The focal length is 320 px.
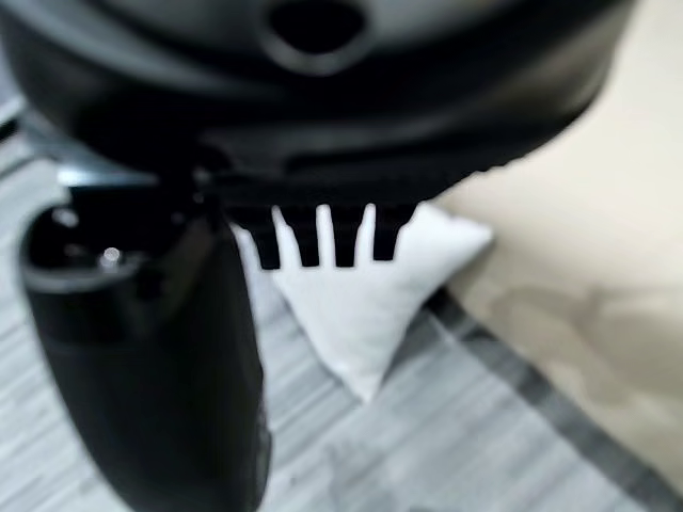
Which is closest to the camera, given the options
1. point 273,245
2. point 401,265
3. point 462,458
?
point 273,245

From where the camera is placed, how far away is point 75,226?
6.4cm

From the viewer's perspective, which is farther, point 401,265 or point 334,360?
point 334,360

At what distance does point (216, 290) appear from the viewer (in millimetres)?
71

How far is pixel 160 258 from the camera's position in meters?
0.06

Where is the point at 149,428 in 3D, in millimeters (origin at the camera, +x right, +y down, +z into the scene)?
(-41, 34, 69)

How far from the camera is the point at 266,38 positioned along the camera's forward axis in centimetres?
4.2

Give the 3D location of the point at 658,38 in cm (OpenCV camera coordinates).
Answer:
(29.9, -21.4, 29.4)

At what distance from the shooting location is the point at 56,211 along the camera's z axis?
64 millimetres

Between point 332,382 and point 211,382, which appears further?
point 332,382

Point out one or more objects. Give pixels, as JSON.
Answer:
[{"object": "white cushion", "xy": [358, 304]}]

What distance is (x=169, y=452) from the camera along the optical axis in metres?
0.07

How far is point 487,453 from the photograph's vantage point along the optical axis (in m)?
0.52

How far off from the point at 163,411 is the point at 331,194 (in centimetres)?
5.7

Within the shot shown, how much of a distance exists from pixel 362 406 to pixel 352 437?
0.06m

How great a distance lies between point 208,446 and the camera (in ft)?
0.25

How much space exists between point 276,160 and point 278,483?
2.253 ft

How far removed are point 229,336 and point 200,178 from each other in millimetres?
36
